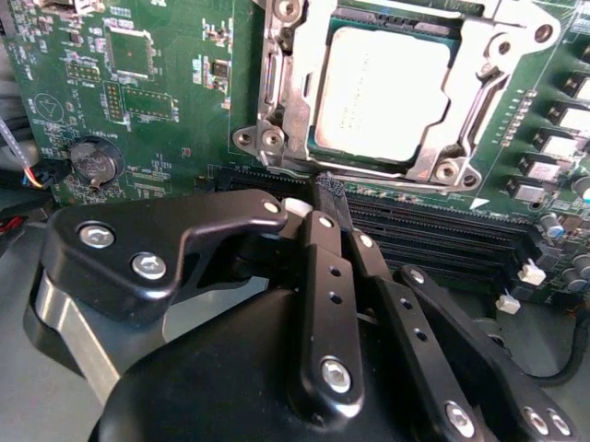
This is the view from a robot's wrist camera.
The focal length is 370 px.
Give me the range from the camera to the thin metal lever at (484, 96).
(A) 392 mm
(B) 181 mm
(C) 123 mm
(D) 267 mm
(C)
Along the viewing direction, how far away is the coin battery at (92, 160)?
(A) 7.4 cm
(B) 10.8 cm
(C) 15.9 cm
(C)
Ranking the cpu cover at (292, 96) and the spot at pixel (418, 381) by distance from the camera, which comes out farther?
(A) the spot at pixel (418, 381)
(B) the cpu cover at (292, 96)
(B)
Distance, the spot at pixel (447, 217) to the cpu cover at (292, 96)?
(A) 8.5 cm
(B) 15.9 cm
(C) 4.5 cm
(A)
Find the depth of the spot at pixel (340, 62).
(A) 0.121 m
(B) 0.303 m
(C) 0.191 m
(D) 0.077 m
(A)
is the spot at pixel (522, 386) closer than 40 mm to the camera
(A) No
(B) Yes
(A)
